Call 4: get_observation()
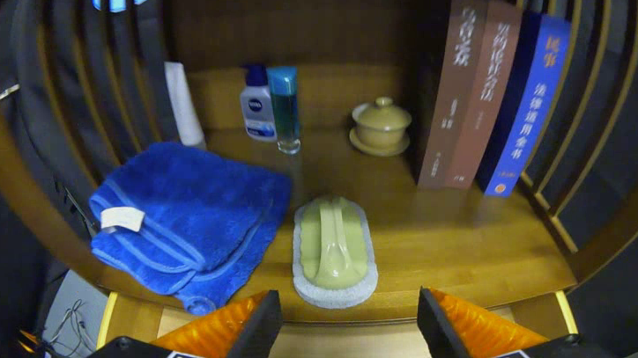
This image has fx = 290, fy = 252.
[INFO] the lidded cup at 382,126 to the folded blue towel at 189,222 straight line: 26.9 cm.
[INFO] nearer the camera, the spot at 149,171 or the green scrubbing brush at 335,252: The green scrubbing brush at 335,252.
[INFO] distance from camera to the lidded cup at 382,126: 36.9 cm.
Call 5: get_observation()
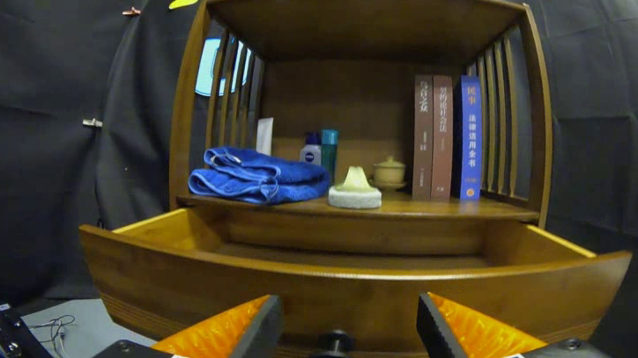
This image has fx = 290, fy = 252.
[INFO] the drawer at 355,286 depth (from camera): 17.1 cm.
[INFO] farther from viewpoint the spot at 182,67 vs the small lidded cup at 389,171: The small lidded cup at 389,171.
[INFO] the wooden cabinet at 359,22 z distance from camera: 47.0 cm.
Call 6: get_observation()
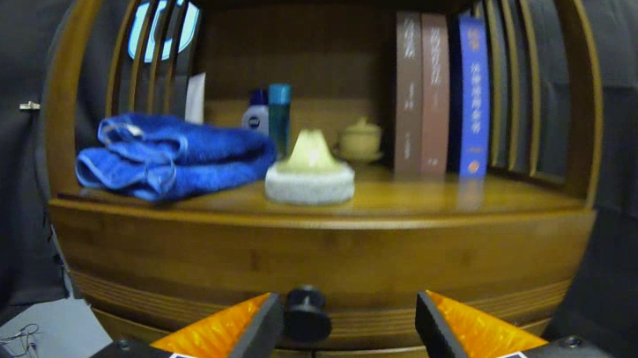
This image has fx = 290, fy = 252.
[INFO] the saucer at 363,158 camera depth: 45.2 cm.
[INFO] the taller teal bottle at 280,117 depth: 46.0 cm.
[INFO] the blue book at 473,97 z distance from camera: 33.6 cm.
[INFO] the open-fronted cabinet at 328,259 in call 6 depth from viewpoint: 18.2 cm.
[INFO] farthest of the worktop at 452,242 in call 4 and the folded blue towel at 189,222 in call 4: The worktop.
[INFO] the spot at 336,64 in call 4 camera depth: 40.2 cm.
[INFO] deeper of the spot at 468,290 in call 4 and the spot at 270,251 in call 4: The spot at 270,251 in call 4.
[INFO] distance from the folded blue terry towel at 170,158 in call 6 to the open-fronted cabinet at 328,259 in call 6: 16.4 cm.
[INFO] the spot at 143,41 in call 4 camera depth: 30.5 cm.
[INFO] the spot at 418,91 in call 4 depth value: 36.8 cm.
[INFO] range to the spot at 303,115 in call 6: 53.6 cm.
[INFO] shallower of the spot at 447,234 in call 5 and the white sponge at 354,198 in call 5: The white sponge at 354,198 in call 5.
